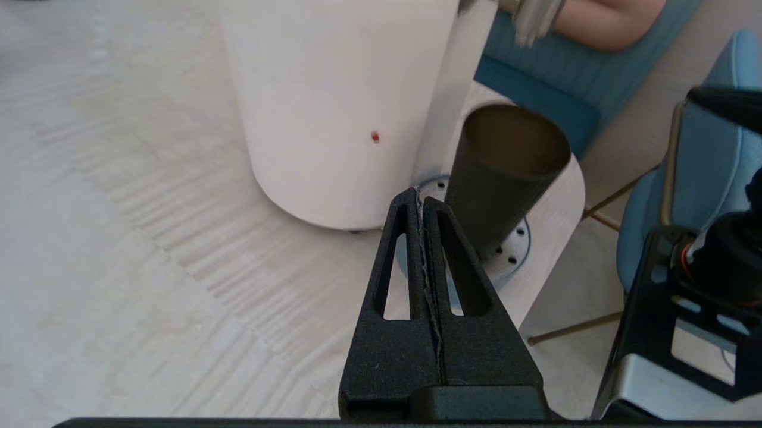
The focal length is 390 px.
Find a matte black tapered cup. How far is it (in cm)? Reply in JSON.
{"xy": [514, 150], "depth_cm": 30.9}
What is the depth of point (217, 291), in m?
0.342
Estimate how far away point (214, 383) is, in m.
0.298
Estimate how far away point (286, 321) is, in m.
0.334
